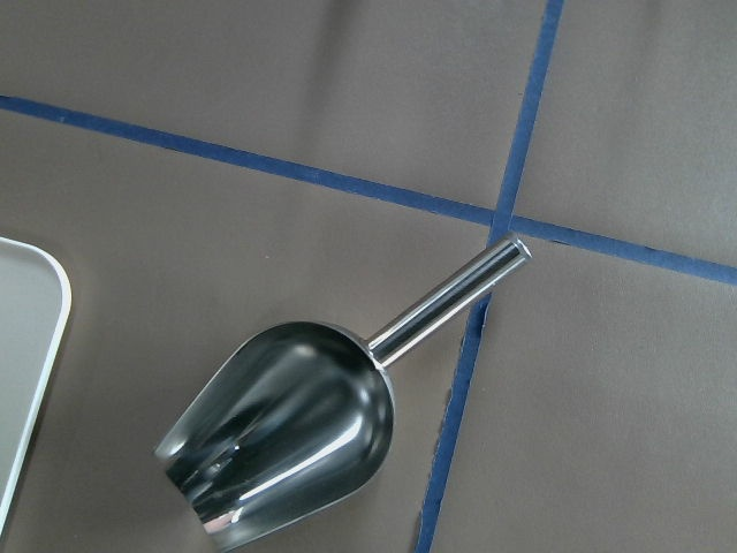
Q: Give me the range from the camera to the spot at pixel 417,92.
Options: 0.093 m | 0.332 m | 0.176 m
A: 0.332 m
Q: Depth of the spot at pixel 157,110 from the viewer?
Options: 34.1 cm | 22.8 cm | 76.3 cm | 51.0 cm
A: 34.1 cm
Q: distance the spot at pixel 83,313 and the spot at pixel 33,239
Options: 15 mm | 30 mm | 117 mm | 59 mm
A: 59 mm
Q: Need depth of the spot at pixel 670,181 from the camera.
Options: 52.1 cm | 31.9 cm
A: 31.9 cm
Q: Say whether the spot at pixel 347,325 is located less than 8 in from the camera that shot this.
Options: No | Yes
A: No
